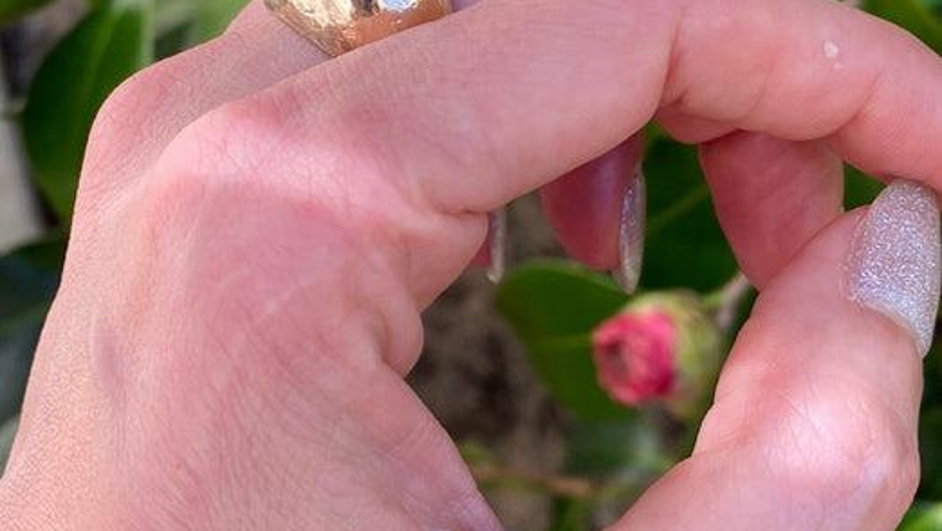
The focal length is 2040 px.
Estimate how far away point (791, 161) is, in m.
0.25
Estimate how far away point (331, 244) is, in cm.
21.6
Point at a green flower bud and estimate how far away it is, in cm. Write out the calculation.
Location: (661, 353)
Edges: (592, 351), (722, 354)
Span in pixels = sqrt((722 - 592)**2 + (354 - 351)**2) = 130 px
Actual span ~ 2.1 cm
Depth = focal length * actual span / span in pixels = 2040 * 2.1 / 130 = 33.0 cm
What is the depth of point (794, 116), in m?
0.24
